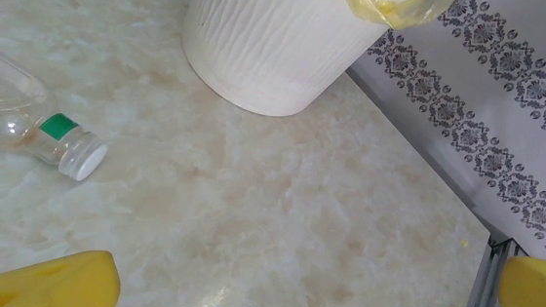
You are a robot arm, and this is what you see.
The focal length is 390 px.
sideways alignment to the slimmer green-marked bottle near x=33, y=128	225mm left
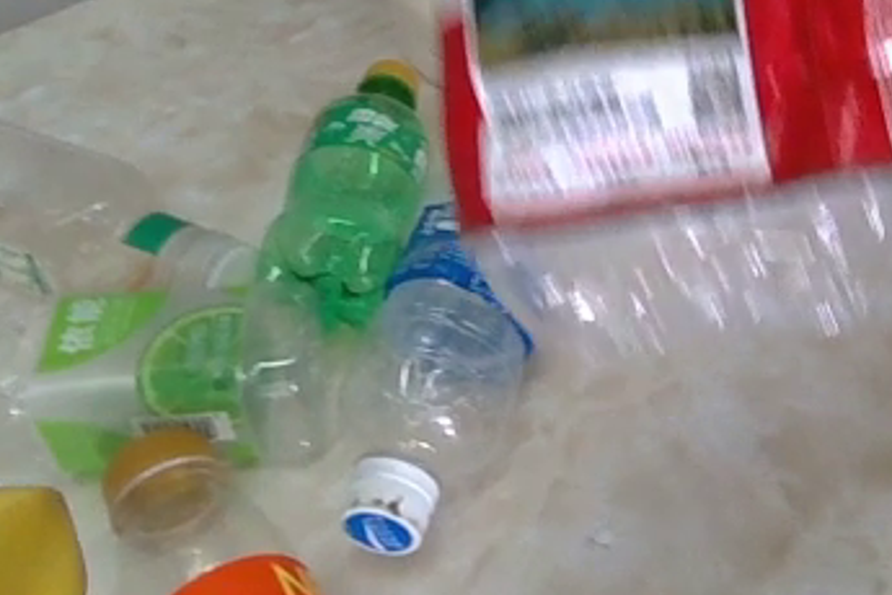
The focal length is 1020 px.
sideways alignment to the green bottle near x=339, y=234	102mm left
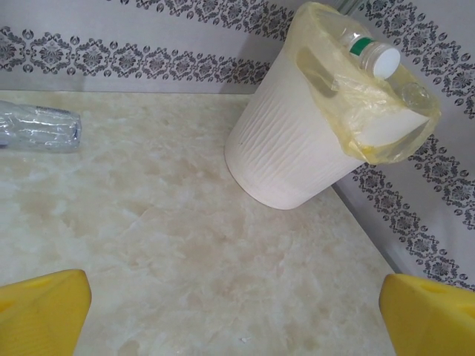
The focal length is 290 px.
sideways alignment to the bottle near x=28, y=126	275mm left
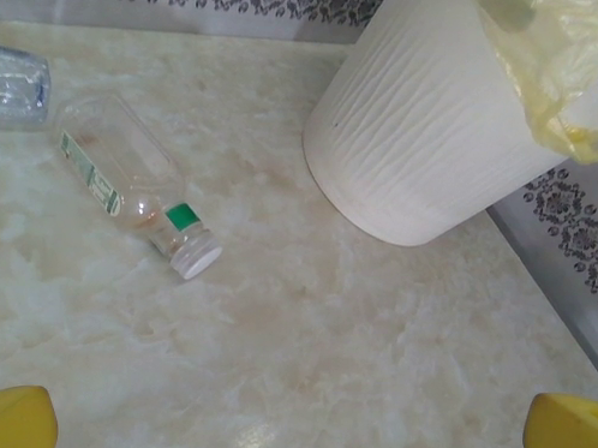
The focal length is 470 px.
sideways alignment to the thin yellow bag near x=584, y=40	184mm right
